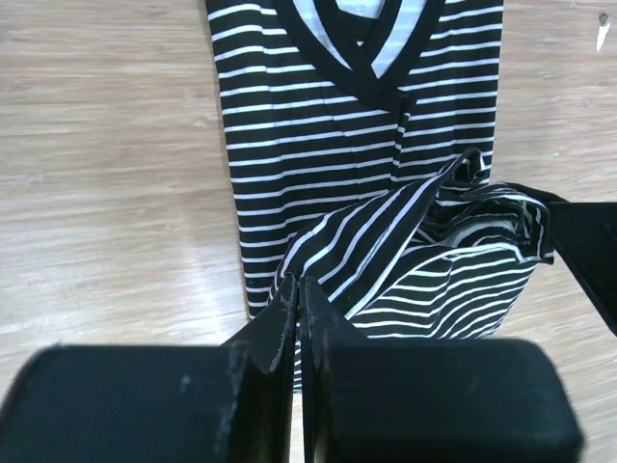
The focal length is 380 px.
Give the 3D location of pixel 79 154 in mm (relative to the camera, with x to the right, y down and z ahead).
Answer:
(-121, -41, 197)

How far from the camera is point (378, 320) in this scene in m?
0.22

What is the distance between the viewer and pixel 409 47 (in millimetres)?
228

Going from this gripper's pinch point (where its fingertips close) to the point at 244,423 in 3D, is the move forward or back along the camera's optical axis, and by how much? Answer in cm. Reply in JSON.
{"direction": "back", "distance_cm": 11.3}

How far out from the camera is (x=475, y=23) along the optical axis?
0.23m

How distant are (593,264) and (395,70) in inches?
5.85

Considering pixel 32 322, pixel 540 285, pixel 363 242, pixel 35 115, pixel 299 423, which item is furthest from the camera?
pixel 540 285

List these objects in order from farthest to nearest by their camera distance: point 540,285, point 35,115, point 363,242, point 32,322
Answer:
point 540,285 > point 32,322 > point 35,115 > point 363,242

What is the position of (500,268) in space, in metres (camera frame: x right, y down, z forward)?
(0.109, 0.020, 0.214)

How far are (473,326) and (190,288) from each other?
0.591ft

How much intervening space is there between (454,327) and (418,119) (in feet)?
0.44

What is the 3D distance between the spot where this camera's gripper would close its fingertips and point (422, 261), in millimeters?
69

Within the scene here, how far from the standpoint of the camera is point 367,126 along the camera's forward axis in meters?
0.23

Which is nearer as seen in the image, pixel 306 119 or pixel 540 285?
pixel 306 119

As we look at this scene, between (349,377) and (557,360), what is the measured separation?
15.78 inches

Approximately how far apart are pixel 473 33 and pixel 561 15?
0.266ft

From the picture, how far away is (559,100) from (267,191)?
0.755ft

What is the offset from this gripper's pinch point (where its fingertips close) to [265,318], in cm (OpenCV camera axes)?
(-0.8, 0.3, -5.3)

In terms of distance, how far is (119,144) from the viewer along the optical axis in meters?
0.20

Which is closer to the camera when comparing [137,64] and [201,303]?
[137,64]

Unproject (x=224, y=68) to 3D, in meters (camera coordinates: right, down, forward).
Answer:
(-0.046, -0.089, 0.204)

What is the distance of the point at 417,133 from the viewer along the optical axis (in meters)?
0.24

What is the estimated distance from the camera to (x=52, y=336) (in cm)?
21.4

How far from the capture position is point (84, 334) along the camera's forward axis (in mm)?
219

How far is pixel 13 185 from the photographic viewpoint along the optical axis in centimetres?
19.2

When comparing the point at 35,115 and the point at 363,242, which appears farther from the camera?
the point at 35,115

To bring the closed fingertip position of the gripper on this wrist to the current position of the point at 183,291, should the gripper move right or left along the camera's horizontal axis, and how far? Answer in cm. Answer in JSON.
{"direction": "left", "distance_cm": 7.3}
